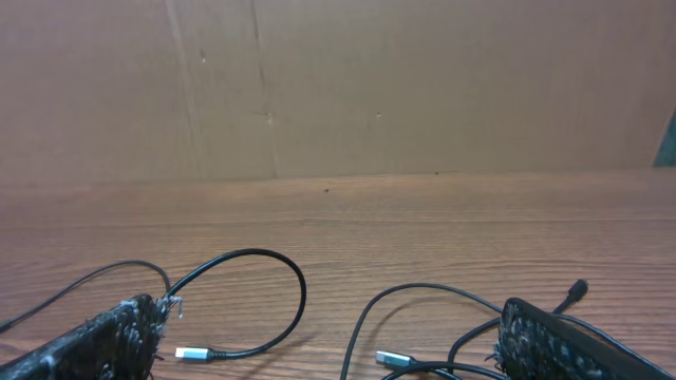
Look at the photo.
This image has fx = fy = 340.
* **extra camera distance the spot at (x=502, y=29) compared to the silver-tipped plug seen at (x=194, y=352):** 215 mm
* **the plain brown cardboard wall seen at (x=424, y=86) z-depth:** 558 mm
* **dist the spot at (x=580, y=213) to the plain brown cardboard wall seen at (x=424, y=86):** 293 mm
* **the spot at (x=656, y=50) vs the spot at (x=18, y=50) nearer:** the spot at (x=656, y=50)
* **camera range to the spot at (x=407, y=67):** 548 mm
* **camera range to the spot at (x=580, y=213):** 464 mm
